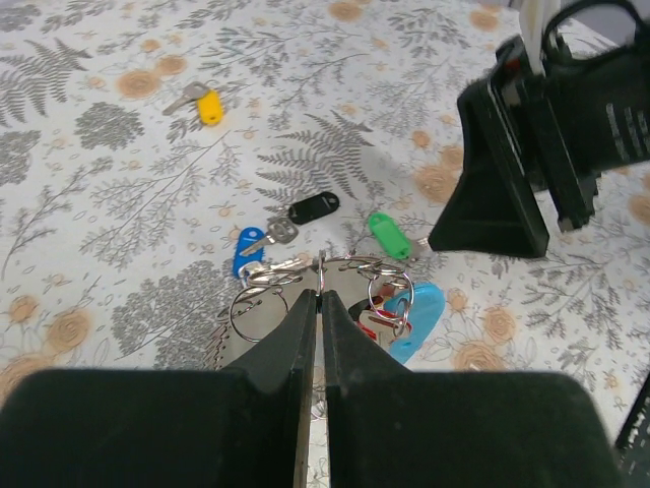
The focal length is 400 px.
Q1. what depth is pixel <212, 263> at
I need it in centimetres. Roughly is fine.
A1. I'd estimate 32 centimetres.

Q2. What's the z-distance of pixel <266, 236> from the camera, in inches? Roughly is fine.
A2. I'd say 13 inches.

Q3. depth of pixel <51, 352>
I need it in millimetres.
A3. Somewhere near 274 millimetres.

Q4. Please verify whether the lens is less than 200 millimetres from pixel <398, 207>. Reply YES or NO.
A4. NO.

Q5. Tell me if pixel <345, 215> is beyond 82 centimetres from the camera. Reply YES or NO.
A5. NO.

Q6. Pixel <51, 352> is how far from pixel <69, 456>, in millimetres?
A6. Around 305 millimetres.

